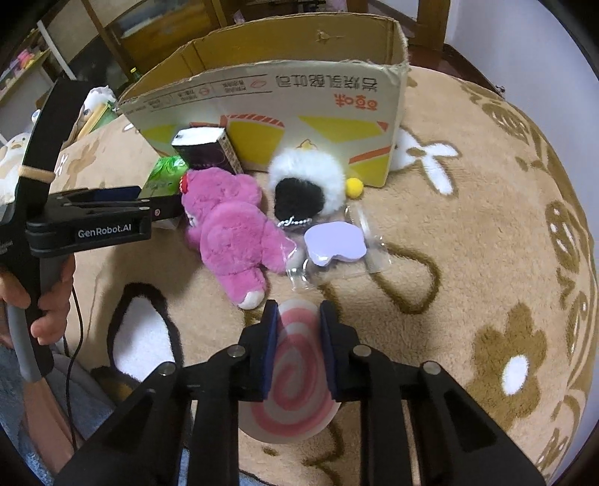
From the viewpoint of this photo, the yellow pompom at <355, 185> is 17.1 centimeters away.
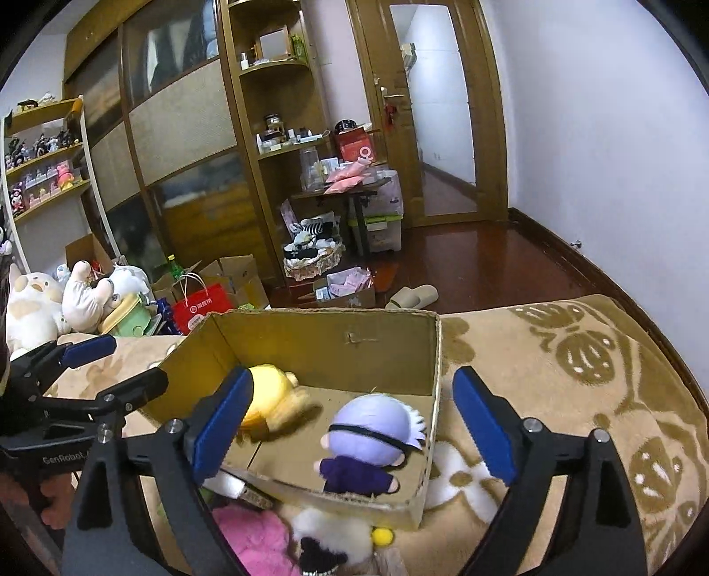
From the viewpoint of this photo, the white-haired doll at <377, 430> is 18.8 centimeters away.
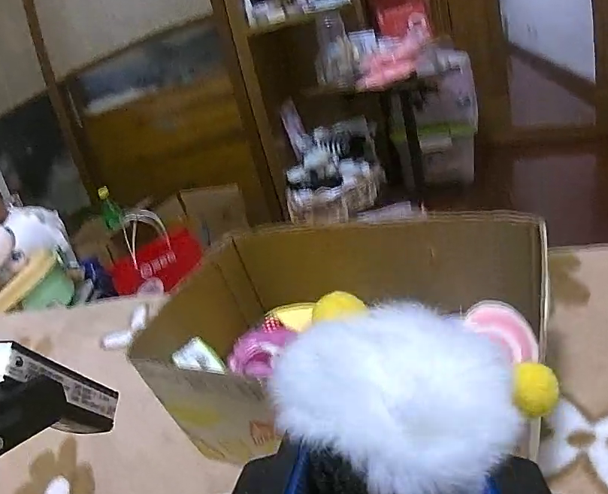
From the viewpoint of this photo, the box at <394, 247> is 32.2 centimeters away.
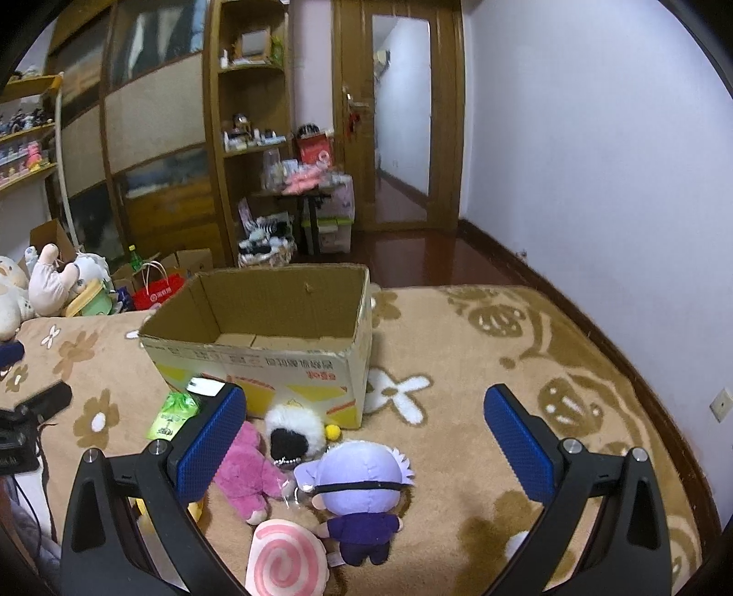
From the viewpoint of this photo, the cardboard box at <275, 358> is 21.4 centimeters away.
